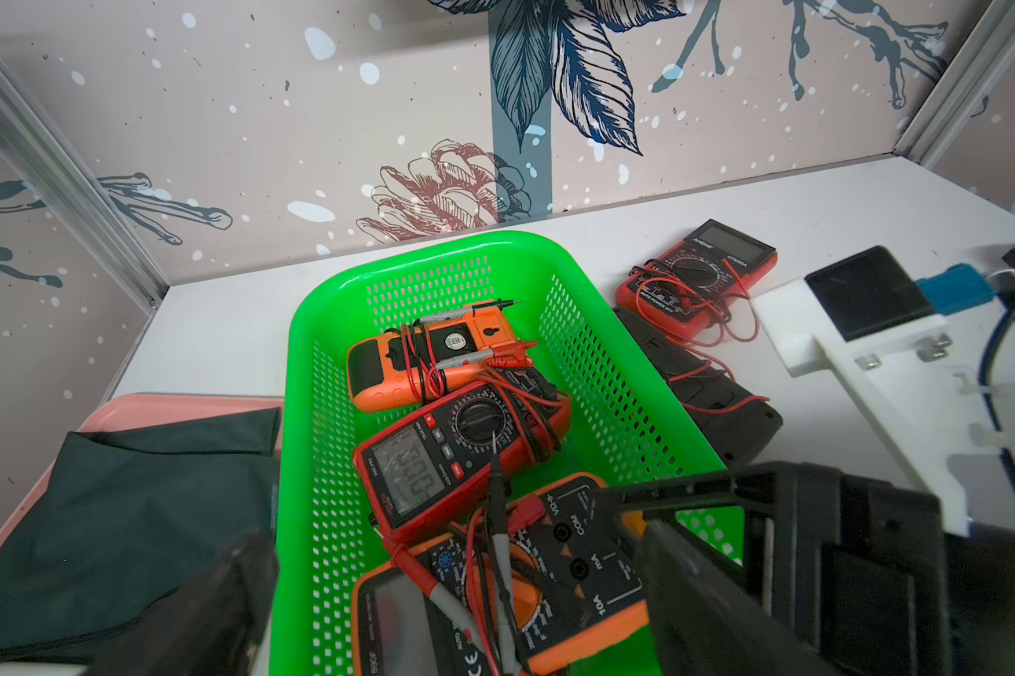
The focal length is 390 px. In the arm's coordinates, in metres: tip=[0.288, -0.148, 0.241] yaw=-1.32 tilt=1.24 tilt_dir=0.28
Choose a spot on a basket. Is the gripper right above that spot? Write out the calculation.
Basket: pixel (635, 438)
Going straight down, the gripper lands at: (478, 625)
Offset right in the image ≈ 0.115 m
Offset up in the image ≈ 0.109 m
Image right, in the arm's axes = (cos(yaw), sin(yaw)) = (cos(-1.32), sin(-1.32)) = (0.248, -0.969)
Image up, in the arm's axes = (-sin(yaw), cos(yaw)) = (0.969, 0.248)
Move = offset right × image right + offset up × image up = 0.115 × (0.248, -0.969) + 0.109 × (0.969, 0.248) = (0.134, -0.084) m
New position = tip + move = (0.288, -0.148) + (0.134, -0.084) = (0.422, -0.232) m
Length of the move = √(0.134² + (-0.084)²) = 0.158 m
Lined up (within 0.02 m)? 0.158 ≥ 0.02, so no
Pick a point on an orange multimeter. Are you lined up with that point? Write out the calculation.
Orange multimeter: pixel (461, 332)
Going straight down, the gripper lands at: (478, 625)
Offset right in the image ≈ -0.011 m
Offset up in the image ≈ 0.237 m
Image right, in the arm's axes = (cos(yaw), sin(yaw)) = (cos(-1.32), sin(-1.32)) = (0.248, -0.969)
Image up, in the arm's axes = (-sin(yaw), cos(yaw)) = (0.969, 0.248)
Move = offset right × image right + offset up × image up = -0.011 × (0.248, -0.969) + 0.237 × (0.969, 0.248) = (0.227, 0.069) m
New position = tip + move = (0.288, -0.148) + (0.227, 0.069) = (0.515, -0.079) m
Length of the move = √(0.227² + 0.069²) = 0.237 m
Lined up (within 0.02 m)? 0.237 ≥ 0.02, so no
